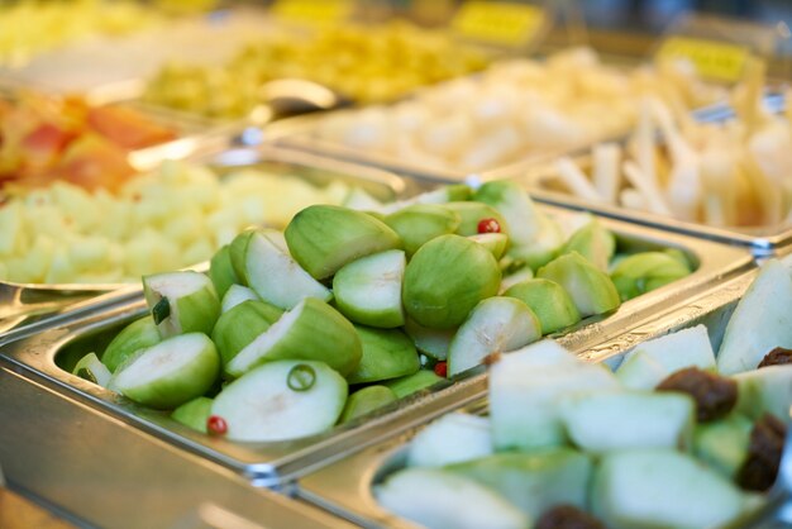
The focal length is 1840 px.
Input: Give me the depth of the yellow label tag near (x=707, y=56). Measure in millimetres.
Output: Approximately 1387 mm
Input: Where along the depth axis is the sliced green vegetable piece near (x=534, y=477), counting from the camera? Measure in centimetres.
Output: Approximately 74 cm
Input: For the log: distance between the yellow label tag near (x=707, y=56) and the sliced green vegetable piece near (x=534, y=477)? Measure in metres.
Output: Approximately 0.71 m
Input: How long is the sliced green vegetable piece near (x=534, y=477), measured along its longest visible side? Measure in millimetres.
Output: Approximately 58 mm
